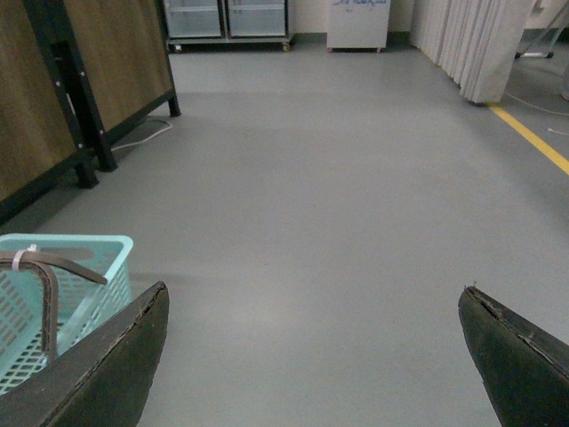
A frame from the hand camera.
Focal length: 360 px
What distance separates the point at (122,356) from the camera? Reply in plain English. The distance between the lens and the point at (122,356) is 7.5 cm.
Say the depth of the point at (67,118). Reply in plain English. The point at (67,118) lies at roughly 115.2 cm from the camera.
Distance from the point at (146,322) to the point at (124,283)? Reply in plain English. The Euclidean distance from the point at (124,283) to the point at (146,322) measures 64.4 cm.
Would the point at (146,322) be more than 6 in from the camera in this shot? No.
